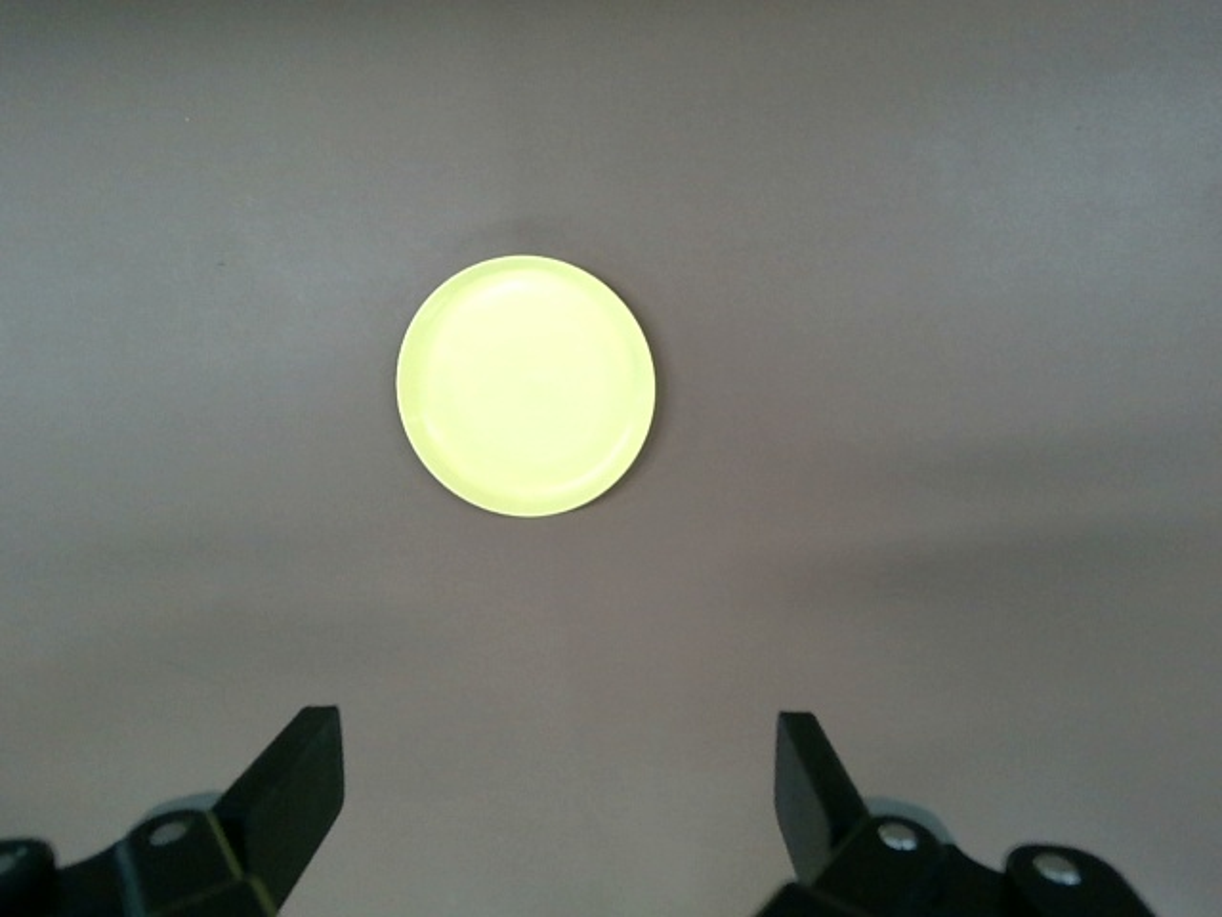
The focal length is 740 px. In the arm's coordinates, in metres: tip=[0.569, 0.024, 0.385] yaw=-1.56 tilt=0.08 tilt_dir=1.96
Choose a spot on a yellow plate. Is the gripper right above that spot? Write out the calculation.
Yellow plate: at (526, 383)
Spot straight below the gripper: (636, 464)
Error right in the image ≈ -0.080 m
Error up in the image ≈ 0.062 m
Image right, in the arm's axes = (cos(yaw), sin(yaw)) = (cos(-1.56), sin(-1.56)) = (0.011, -1.000)
Image up, in the arm's axes = (-sin(yaw), cos(yaw)) = (1.000, 0.011)
Move = error right · image right + error up · image up = -0.080 · (0.011, -1.000) + 0.062 · (1.000, 0.011) = (0.061, 0.081) m
Target = tip + move = (0.569, 0.024) + (0.061, 0.081) = (0.630, 0.105) m
Length of the move = √(0.061² + 0.081²) = 0.101 m
Lined up (within 0.02 m)? 0.101 ≥ 0.02, so no
